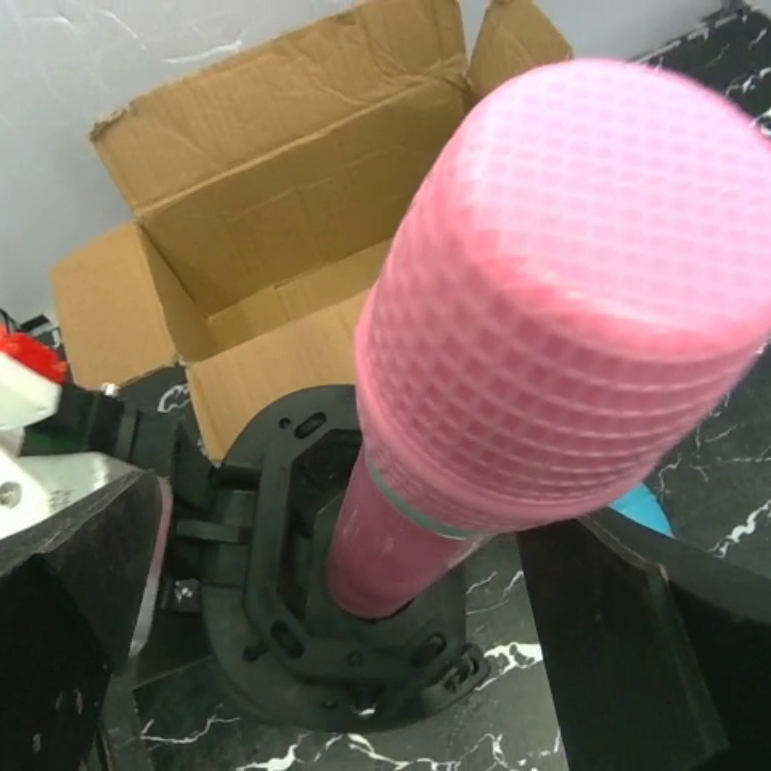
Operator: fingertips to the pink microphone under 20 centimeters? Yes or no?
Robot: Yes.
